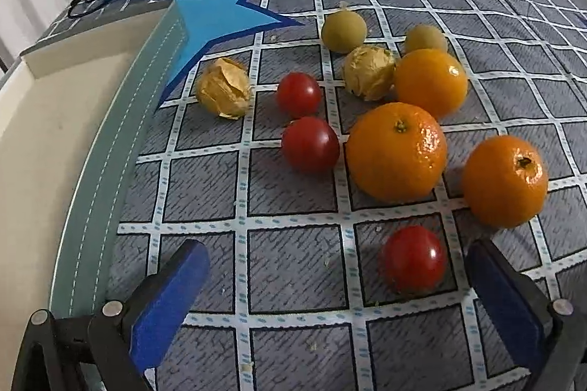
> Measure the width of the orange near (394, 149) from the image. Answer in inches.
My estimate is 1.5 in.
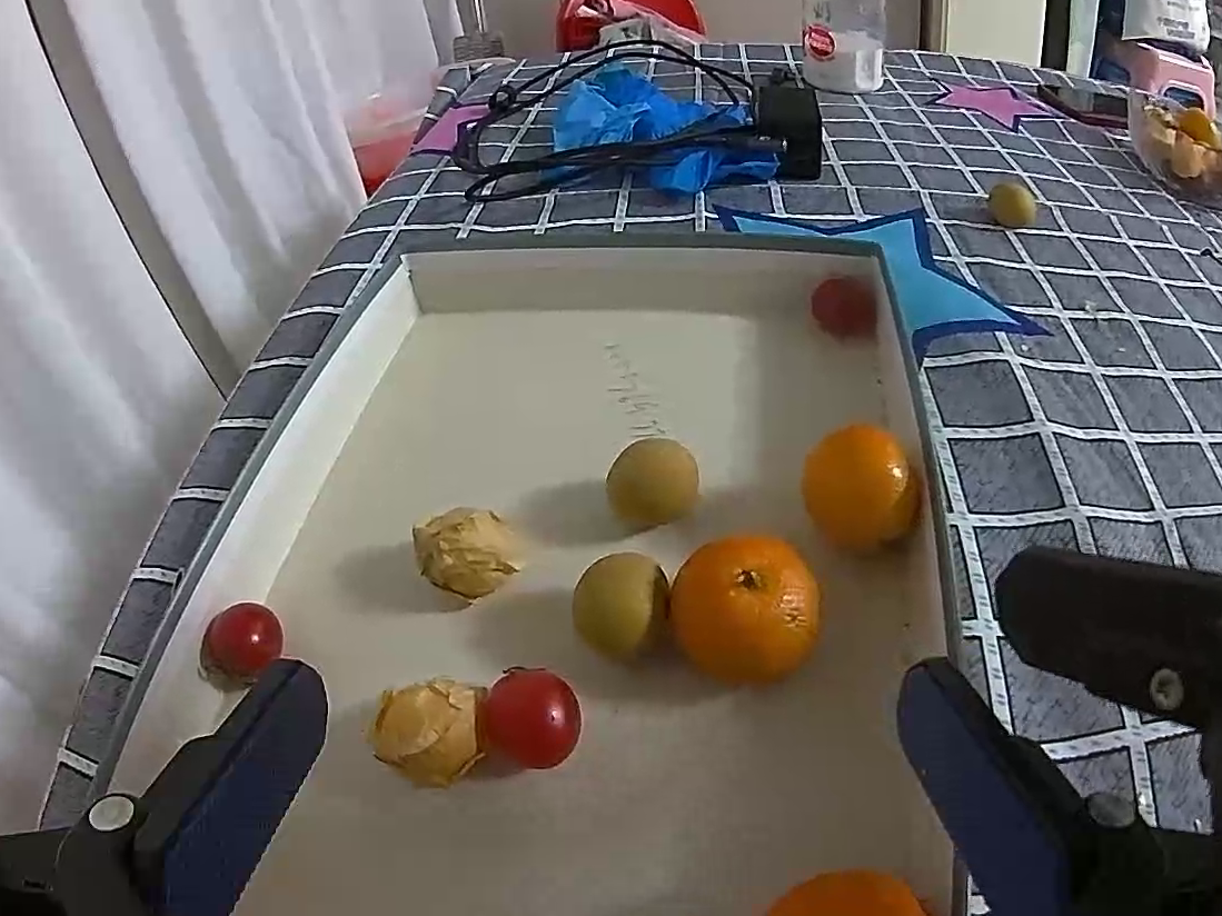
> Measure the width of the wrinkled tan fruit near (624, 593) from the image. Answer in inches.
My estimate is 0.9 in.
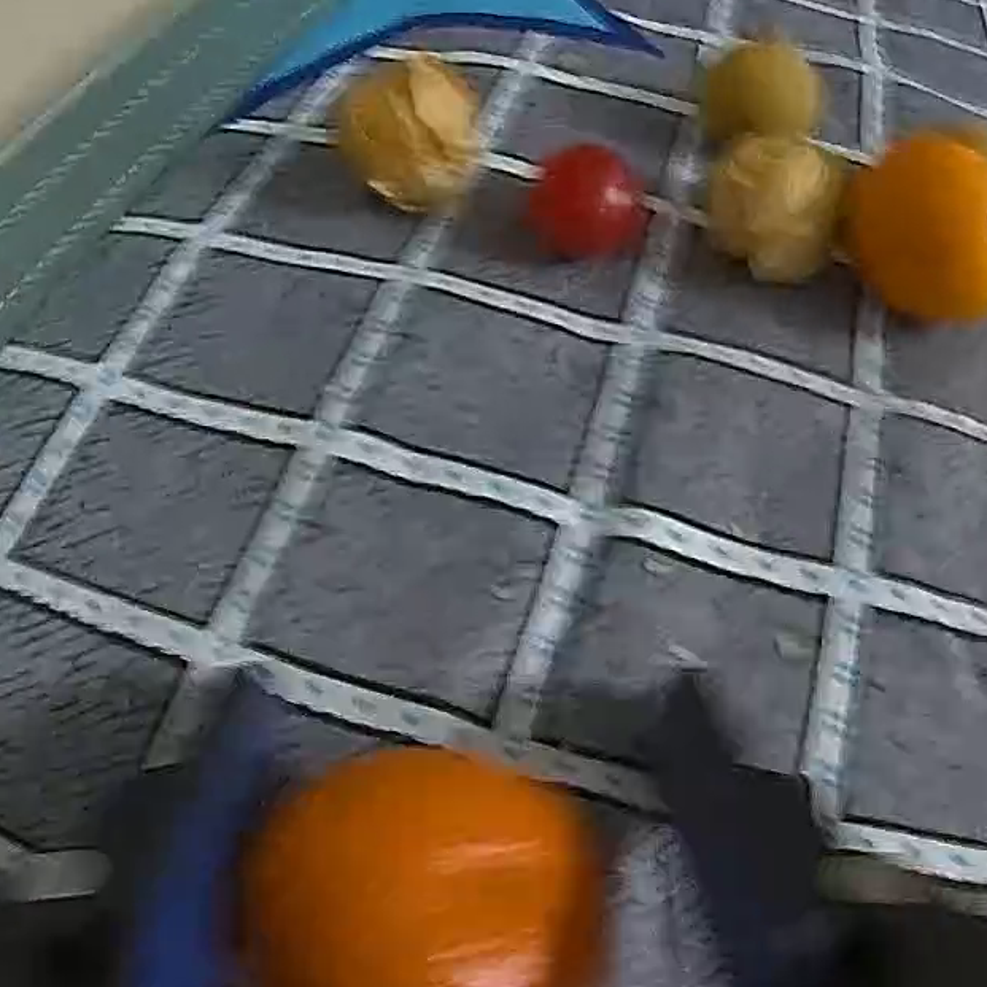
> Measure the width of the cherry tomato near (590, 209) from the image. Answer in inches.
My estimate is 0.8 in.
